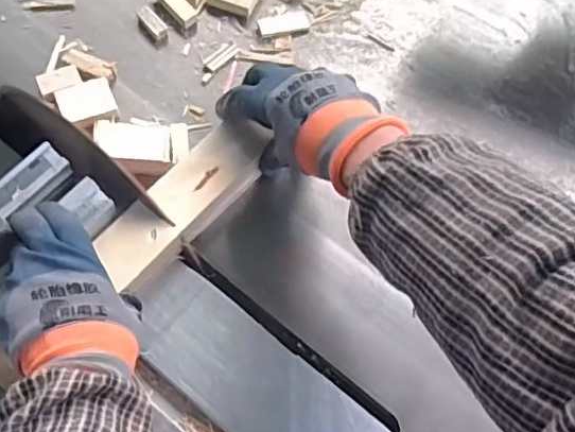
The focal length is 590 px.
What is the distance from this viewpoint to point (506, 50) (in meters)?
0.65

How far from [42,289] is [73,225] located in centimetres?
5.7

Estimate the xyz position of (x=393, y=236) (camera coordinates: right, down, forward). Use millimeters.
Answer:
(61, 13, 358)

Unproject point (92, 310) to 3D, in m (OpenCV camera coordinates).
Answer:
(-0.129, 0.062, 0.377)

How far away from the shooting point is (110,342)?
370 millimetres

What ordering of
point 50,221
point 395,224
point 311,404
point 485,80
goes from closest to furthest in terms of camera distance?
point 395,224 → point 50,221 → point 311,404 → point 485,80

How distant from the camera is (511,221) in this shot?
31.9 cm

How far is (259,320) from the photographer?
0.49 m

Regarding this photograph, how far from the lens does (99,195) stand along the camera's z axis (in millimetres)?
467

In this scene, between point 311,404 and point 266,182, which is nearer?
point 311,404

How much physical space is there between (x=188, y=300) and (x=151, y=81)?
9.28 inches

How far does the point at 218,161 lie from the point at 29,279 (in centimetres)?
20.0

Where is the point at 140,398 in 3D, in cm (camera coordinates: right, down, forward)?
(-8.8, 10.9, 33.7)

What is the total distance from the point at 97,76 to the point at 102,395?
359 millimetres

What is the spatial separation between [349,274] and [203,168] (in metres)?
0.16

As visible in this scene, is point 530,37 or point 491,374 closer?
point 491,374

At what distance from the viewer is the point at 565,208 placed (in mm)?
314

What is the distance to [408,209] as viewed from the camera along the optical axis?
35.5cm

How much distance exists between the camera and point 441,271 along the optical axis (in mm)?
325

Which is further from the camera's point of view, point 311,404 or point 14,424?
point 311,404

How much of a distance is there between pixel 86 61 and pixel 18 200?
0.642ft

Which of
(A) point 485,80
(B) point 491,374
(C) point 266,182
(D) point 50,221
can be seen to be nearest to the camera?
(B) point 491,374

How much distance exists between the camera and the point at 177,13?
633mm
